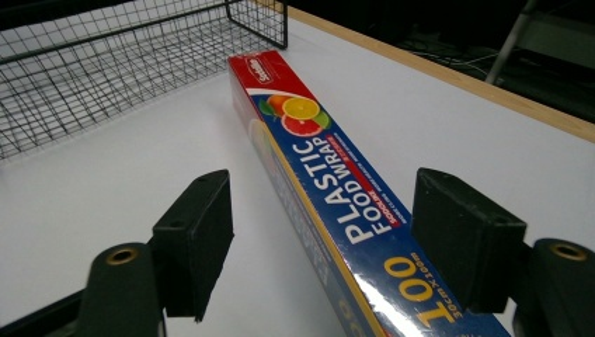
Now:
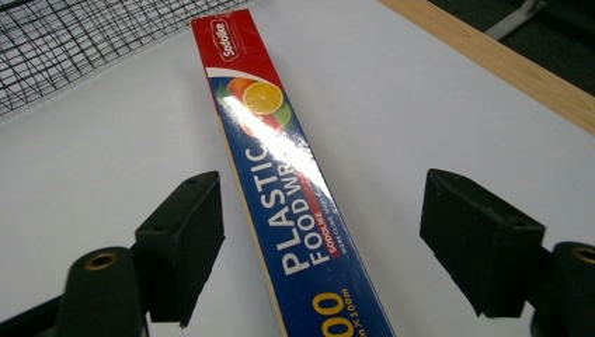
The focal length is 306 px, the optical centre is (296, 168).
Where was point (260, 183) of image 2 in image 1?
[311, 170]
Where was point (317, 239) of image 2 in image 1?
[376, 212]
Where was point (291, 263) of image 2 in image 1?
[354, 233]
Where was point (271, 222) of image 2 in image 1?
[328, 200]
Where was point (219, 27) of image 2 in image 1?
[253, 61]
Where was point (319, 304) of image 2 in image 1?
[391, 267]
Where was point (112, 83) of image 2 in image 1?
[147, 117]
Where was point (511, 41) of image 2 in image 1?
hidden
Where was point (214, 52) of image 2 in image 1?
[251, 78]
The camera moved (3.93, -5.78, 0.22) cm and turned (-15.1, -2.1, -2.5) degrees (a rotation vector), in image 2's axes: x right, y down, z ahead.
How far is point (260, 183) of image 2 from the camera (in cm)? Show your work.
Same point in image 1: (311, 170)
Lens distortion: small
Corrected for the turn = (311, 170) rotated by (15.1, 2.1, 2.5) degrees = (325, 88)
Parallax in y = 88 - 183 = -95 px
Pixels from centre = 88 - 168 = -80 px
Depth = (focal length * move down - pixels from centre * move ahead) / parallax = (306 * (-5.78) - (-80) * 0.22) / (-95) = (-1768.68 - (-17.6)) / (-95) = -1751.08 / (-95) = 18.4 cm
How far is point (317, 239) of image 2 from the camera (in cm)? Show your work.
Same point in image 1: (376, 212)
Lens distortion: small
Corrected for the turn = (376, 212) rotated by (15.1, 2.1, 2.5) degrees = (388, 135)
Parallax in y = 135 - 239 = -104 px
Pixels from centre = 135 - 168 = -33 px
Depth = (focal length * move down - pixels from centre * move ahead) / parallax = (306 * (-5.78) - (-33) * 0.22) / (-104) = (-1768.68 - (-7.26)) / (-104) = -1761.42 / (-104) = 16.9 cm
